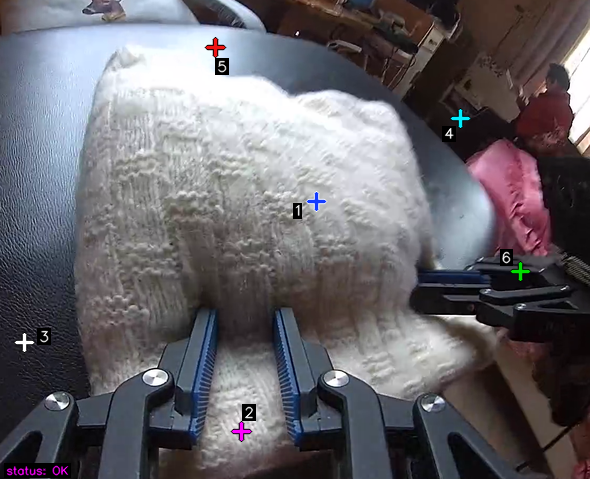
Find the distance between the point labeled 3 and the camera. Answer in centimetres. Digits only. 11.7
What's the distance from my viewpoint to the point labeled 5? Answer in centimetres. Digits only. 39.0
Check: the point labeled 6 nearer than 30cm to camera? Yes.
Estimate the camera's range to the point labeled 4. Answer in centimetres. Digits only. 226.0
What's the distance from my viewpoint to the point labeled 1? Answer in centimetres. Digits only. 15.1
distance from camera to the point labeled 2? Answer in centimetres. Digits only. 10.0
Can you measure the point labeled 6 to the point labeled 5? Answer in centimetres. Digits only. 44.5
